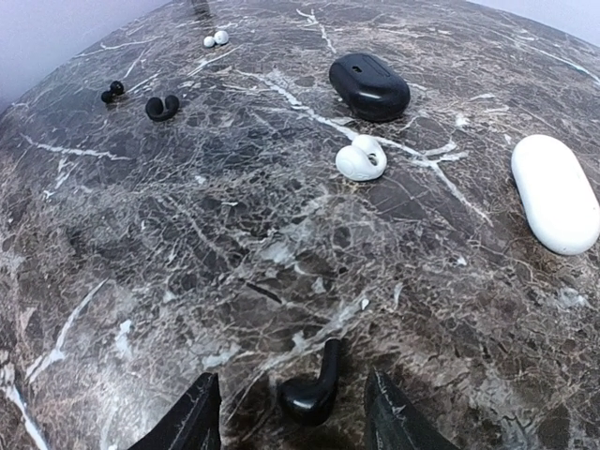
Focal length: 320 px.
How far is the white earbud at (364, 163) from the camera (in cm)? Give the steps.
Physical size ≈ 2.0 cm
Edges: (350, 145), (376, 179)
Size in the image = √((376 - 350)² + (179 - 145)²) = 43 px
Distance from the camera = focal length × physical size / size in the image = 320 × 2.0 / 43 = 14.9 cm
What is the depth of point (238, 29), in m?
0.331
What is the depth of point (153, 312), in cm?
12.8
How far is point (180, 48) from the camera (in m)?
0.330
